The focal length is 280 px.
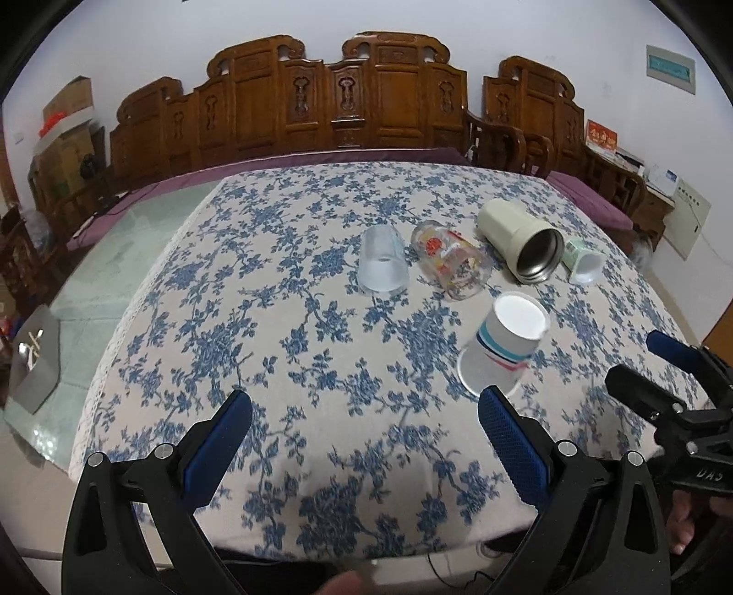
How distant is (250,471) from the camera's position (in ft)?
0.636

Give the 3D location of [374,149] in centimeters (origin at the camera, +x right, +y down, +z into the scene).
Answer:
(3.9, -75.3, 116.1)

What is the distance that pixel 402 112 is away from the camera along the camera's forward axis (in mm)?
1106

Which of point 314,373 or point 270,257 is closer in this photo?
point 314,373

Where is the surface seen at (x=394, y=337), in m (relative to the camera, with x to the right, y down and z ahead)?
(0.030, 0.027, 0.292)

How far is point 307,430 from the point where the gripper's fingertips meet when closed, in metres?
0.125

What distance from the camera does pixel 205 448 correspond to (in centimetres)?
7.0

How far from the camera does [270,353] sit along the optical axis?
27.6 centimetres

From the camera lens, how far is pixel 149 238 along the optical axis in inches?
18.75

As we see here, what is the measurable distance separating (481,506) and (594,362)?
229mm

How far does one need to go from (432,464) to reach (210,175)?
138.8cm

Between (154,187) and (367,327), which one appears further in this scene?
(154,187)

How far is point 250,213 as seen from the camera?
1.596 feet

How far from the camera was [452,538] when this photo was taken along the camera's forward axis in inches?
6.16

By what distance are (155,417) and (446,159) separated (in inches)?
51.06

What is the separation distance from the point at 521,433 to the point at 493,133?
115.6 cm

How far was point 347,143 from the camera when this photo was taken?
118.3cm

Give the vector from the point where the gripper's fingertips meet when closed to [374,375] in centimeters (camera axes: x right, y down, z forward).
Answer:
(0.9, 2.7, 13.2)

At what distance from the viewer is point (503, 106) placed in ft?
3.470

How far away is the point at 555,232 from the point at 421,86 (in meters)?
1.218

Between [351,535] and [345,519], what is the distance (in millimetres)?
14

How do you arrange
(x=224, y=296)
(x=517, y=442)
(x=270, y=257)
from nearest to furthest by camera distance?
(x=517, y=442) < (x=224, y=296) < (x=270, y=257)

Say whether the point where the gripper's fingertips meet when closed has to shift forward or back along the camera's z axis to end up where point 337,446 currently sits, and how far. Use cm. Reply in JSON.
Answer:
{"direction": "forward", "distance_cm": 8.3}

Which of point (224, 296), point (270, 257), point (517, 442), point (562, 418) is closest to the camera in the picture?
point (517, 442)

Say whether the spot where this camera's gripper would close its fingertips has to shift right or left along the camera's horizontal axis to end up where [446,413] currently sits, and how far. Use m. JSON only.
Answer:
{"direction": "right", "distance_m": 0.072}

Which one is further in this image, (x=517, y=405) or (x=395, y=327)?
(x=395, y=327)

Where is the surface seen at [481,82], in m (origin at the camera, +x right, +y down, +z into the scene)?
(0.601, -1.196, 1.015)
